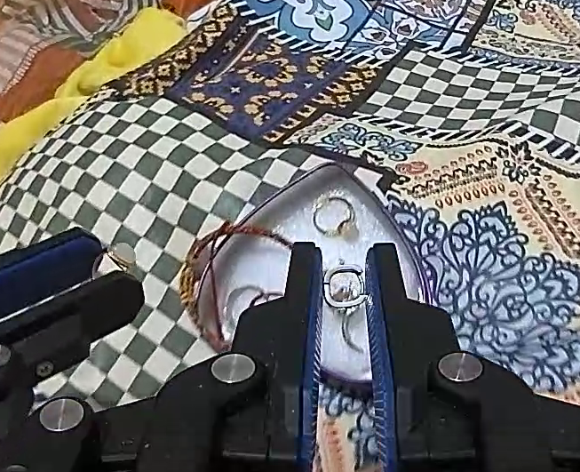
which farther the surface at [240, 44] vs the surface at [536, 179] - the surface at [240, 44]
camera depth of the surface at [45, 81] - 70.6 cm
est. distance the surface at [45, 81] to the surface at [476, 233] - 66.4 cm
front-most of the surface at [141, 348], the surface at [248, 337] - the surface at [248, 337]
depth at the surface at [309, 220] - 25.6 cm
camera-to-surface at [476, 233] distance - 25.4 cm
